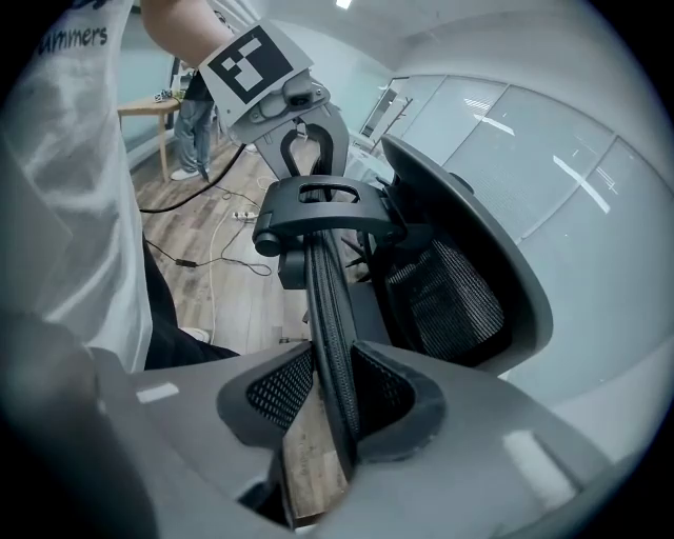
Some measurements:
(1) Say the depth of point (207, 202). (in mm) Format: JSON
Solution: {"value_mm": 1280}
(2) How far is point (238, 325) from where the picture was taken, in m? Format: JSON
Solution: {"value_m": 0.918}
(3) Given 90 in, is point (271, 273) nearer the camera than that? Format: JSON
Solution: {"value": true}
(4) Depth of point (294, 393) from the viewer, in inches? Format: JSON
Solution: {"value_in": 3.3}
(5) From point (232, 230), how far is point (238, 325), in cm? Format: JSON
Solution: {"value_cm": 86.0}
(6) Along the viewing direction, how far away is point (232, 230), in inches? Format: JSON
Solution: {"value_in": 49.9}
